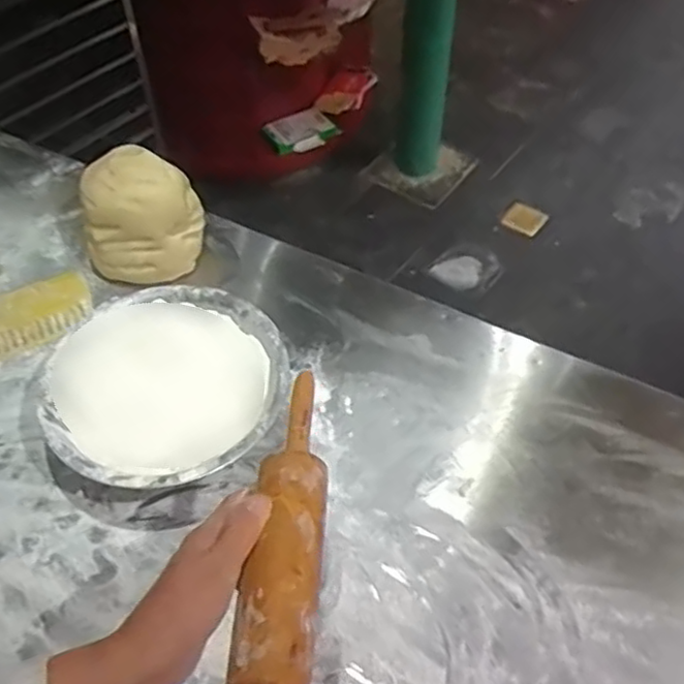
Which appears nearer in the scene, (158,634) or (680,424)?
(158,634)

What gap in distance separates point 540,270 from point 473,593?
148.7 cm

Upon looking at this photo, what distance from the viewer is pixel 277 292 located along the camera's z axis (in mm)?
1055

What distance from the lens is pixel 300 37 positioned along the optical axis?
2.208 m

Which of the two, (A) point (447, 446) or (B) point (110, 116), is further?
(B) point (110, 116)

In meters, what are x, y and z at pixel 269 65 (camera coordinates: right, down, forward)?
(-0.230, -0.872, 2.241)

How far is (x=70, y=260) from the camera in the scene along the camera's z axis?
1.090m

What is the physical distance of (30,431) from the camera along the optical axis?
2.861ft

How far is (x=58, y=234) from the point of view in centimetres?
110.6

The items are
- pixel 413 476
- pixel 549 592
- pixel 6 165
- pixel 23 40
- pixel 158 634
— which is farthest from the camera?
pixel 23 40

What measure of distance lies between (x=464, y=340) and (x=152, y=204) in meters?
0.455

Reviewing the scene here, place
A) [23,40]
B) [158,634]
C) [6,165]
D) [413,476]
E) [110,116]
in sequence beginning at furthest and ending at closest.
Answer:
[110,116] → [23,40] → [6,165] → [413,476] → [158,634]

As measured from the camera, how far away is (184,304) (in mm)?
931

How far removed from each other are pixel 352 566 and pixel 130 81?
5.410 ft

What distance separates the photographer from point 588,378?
0.896m

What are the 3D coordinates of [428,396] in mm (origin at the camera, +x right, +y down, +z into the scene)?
(109, 69, 900)

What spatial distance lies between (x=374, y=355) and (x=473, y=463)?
0.199 meters

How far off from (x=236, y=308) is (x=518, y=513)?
0.423 meters

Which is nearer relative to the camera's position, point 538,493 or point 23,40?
point 538,493

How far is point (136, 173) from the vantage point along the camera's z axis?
940 millimetres

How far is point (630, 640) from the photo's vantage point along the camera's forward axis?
0.708m

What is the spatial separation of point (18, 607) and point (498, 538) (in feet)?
1.684

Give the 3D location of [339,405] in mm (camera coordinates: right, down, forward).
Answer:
(-3, 80, 895)
